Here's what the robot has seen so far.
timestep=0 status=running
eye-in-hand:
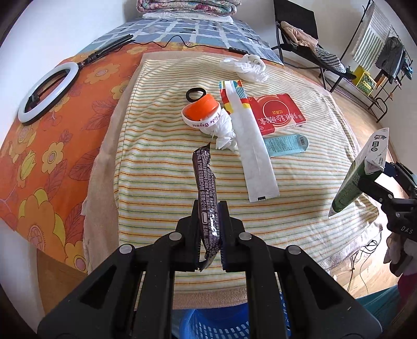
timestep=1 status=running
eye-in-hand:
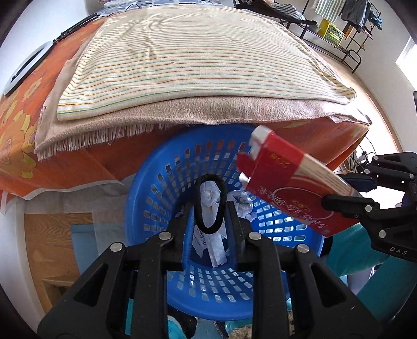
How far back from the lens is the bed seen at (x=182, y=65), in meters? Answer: approximately 0.163m
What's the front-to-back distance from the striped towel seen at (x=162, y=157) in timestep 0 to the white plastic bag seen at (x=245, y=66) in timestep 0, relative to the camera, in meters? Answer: approximately 0.072m
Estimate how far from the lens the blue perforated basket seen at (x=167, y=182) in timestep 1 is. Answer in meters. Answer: approximately 0.241m
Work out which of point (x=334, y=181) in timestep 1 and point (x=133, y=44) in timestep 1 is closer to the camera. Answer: point (x=334, y=181) in timestep 1
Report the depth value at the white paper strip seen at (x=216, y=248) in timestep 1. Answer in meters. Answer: approximately 0.328m
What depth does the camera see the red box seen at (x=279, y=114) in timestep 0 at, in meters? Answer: approximately 0.256m
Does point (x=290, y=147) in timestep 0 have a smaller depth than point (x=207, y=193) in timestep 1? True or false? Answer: true
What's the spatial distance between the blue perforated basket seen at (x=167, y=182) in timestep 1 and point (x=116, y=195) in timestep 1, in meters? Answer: approximately 0.223m
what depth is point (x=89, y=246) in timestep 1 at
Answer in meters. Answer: approximately 0.307m
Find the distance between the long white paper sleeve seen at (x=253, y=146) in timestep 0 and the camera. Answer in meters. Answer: approximately 0.209m
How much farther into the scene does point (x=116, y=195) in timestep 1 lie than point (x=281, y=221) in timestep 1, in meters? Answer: approximately 0.103m
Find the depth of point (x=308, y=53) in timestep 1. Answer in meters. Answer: approximately 0.286m
